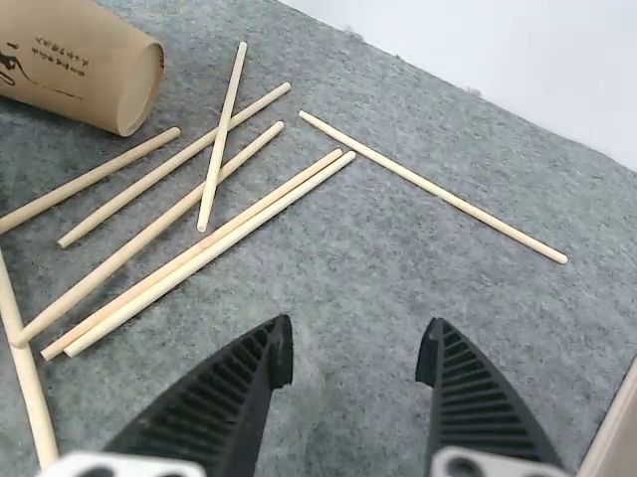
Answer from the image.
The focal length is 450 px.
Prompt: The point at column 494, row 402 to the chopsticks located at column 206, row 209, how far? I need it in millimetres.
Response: 180 millimetres

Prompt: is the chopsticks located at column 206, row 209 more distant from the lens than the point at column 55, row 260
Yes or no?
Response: yes

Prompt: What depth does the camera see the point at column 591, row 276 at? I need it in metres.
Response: Roughly 0.28 metres from the viewpoint.

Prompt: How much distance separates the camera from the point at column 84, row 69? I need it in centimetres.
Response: The point at column 84, row 69 sits about 22 centimetres away.

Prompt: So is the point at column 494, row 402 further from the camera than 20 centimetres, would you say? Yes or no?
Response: no

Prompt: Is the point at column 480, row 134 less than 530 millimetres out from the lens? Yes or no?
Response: yes

